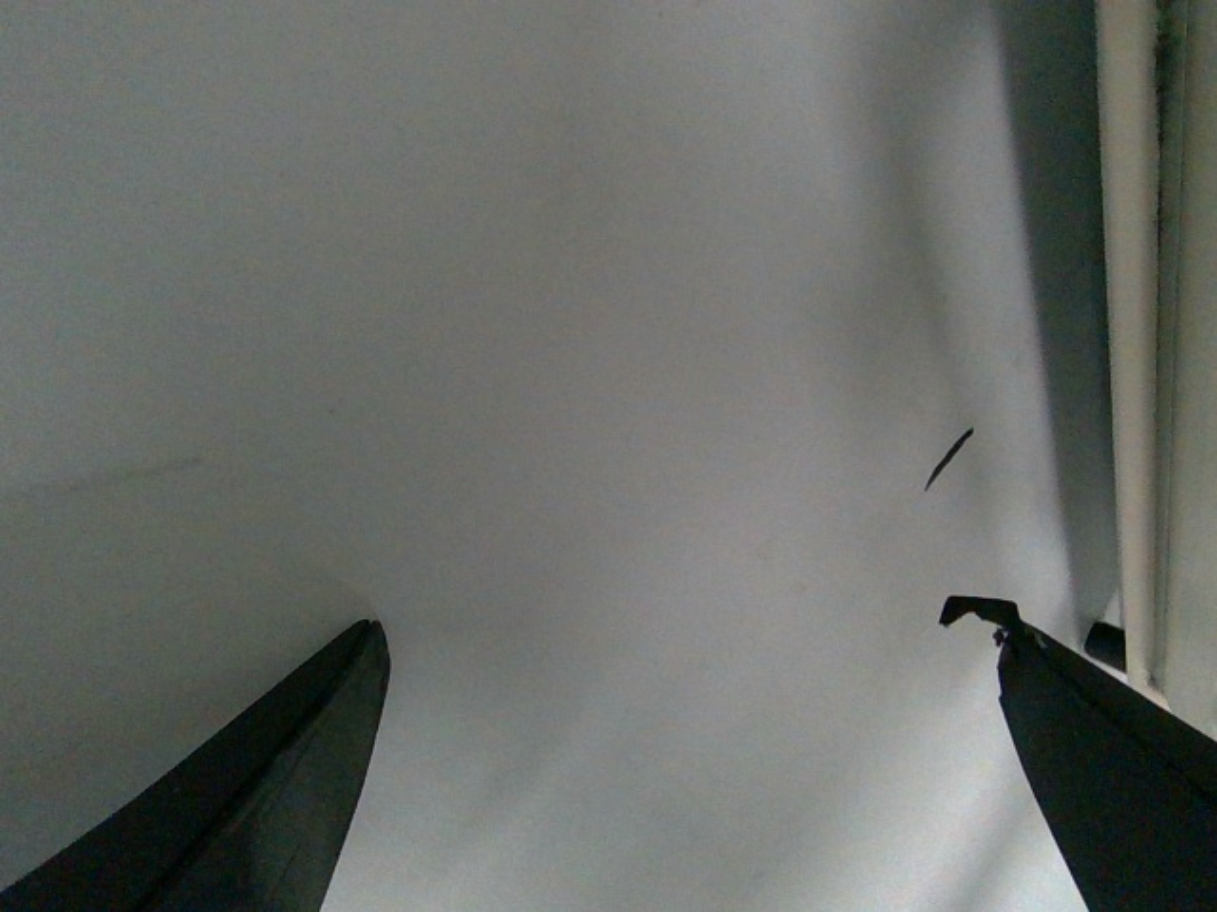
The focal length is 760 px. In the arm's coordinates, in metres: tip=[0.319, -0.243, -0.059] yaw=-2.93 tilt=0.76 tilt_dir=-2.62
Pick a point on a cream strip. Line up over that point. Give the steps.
Cream strip: at (1132, 287)
Spot straight below the gripper: (580, 577)
Error right in the image ≈ 0.113 m
Error up in the image ≈ 0.042 m
Image right, in the arm's axes = (cos(yaw), sin(yaw)) = (cos(-2.93), sin(-2.93)) = (-0.978, -0.210)
Image up, in the arm's axes = (-sin(yaw), cos(yaw)) = (0.210, -0.978)
Move = error right * image right + error up * image up = 0.113 * (-0.978, -0.210) + 0.042 * (0.210, -0.978) = (-0.102, -0.065) m
New position = tip + move = (0.319, -0.243) + (-0.102, -0.065) = (0.217, -0.308) m
Distance to move = sqrt((-0.102)^2 + (-0.065)^2) = 0.121 m
Lined up before moving (within 0.02 m)? 0.121 >= 0.02, so no
